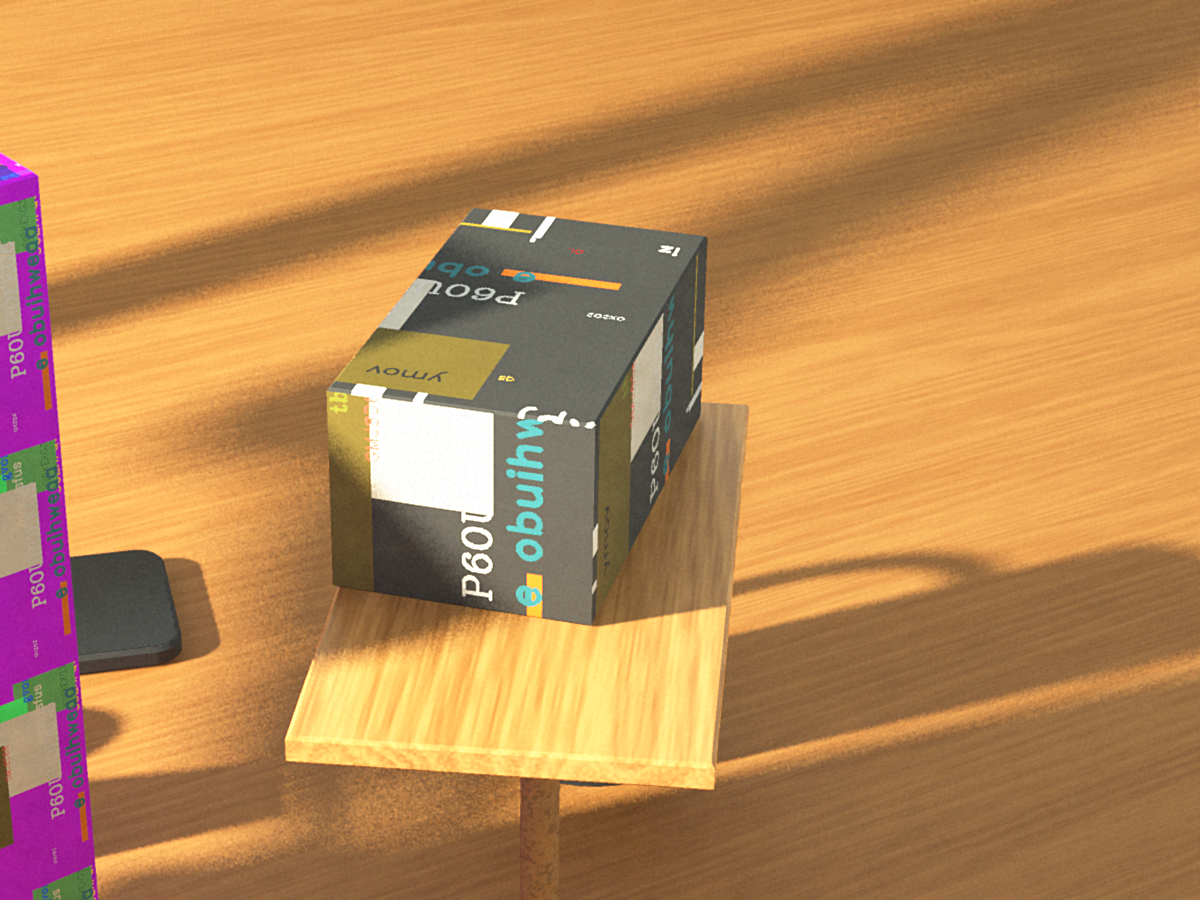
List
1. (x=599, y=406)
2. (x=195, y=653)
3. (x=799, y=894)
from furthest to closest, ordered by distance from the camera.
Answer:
(x=195, y=653) > (x=799, y=894) > (x=599, y=406)

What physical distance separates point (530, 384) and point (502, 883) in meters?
0.23

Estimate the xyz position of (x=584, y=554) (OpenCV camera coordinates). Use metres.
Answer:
(-0.004, 0.027, 0.716)

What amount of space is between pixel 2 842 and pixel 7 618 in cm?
7.1

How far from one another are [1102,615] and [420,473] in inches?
15.98

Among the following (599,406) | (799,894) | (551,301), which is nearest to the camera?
(599,406)

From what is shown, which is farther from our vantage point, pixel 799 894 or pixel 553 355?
pixel 799 894

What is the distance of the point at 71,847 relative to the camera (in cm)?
79.2

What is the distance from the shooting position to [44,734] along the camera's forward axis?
0.77 m

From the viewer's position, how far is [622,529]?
0.75 meters

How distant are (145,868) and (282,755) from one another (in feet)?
0.25

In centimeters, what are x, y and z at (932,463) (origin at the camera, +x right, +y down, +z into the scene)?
(13.9, 0.6, 114.8)

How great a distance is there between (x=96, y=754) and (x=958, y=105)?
0.74 metres

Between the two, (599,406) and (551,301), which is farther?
(551,301)

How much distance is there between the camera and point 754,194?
4.600ft

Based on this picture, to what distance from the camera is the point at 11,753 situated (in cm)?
76.5

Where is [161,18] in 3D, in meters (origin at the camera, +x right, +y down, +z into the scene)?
(-0.259, -0.255, 1.624)

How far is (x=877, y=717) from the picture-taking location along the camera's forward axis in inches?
38.49

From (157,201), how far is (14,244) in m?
0.69

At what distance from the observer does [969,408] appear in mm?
1194

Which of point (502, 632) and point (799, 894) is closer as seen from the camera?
point (502, 632)

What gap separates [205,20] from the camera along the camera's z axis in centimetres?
162.2

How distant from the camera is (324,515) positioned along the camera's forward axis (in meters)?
1.10
